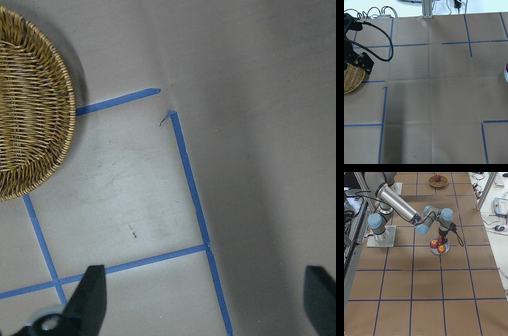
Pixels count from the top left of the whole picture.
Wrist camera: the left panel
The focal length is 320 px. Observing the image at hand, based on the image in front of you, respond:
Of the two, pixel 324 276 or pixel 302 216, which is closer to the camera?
pixel 324 276

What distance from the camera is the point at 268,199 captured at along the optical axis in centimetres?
46.0

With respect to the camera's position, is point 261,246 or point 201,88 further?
point 261,246

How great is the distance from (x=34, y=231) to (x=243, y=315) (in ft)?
1.11

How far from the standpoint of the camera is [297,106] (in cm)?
43.6

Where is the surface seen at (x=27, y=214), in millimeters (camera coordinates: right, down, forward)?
(-203, 67, 472)

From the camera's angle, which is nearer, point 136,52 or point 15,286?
point 136,52

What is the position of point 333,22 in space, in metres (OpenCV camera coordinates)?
(0.215, -0.189, 0.417)

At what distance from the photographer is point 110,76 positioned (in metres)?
0.43

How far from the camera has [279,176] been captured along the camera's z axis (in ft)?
1.49

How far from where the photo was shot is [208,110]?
0.44 meters

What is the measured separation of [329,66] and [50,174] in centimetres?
39.6

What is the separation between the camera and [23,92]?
0.43 meters

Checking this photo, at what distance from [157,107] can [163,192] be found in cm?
11.9

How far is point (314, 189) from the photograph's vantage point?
17.95 inches

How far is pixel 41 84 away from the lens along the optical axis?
1.411ft

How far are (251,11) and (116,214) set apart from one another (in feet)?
1.08
